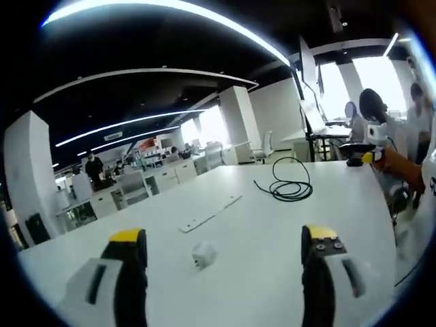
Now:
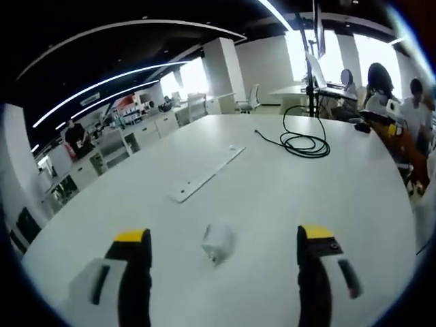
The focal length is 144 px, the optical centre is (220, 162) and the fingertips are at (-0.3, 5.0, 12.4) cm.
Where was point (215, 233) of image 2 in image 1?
[202, 247]
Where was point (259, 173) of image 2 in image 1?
[247, 215]
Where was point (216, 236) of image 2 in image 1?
[202, 250]
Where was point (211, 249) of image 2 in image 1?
[196, 257]
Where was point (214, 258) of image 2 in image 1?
[198, 264]
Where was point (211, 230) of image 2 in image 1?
[200, 246]
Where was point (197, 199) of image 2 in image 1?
[198, 231]
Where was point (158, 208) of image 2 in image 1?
[168, 235]
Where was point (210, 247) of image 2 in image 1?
[196, 256]
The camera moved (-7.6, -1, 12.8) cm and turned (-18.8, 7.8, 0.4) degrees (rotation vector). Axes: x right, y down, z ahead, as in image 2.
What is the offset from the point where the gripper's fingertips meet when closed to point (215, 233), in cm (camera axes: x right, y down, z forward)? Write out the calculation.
In image 1: (202, 247)
Lens distortion: too large to triangulate
Estimated depth ~ 19.4 cm
Right of the camera ~ -0.8 cm
Down from the camera ~ 10.4 cm
Offset = (right, down, depth) - fingertips = (-0.8, 10.4, 19.4) - (-0.3, 5.0, 12.4) = (-0.5, 5.4, 7.0) cm
Would the fingertips close on that exact spot? no
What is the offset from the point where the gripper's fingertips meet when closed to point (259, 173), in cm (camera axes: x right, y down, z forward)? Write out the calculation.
In image 1: (247, 215)
Lens distortion: small
With the camera's turn undone = (247, 215) rotated by (18.8, -7.8, -0.4) degrees = (226, 165)
Parallax in x = 226 - 259 = -33 px
Pixels from centre = 226 - 220 = 6 px
Depth = (focal length * move right - pixels from centre * move ahead) / parallax = (144 * (-7.6) - 6 * 12.8) / (-33) = (-1094.4 - 76.8) / (-33) = -1171.2 / (-33) = 35.5 cm
Right of the camera ~ 9.9 cm
Down from the camera ~ 2.7 cm
Offset = (right, down, depth) - fingertips = (9.9, 2.7, 35.5) - (-0.3, 5.0, 12.4) = (10.2, -2.3, 23.1) cm
Would the fingertips close on that exact spot? no
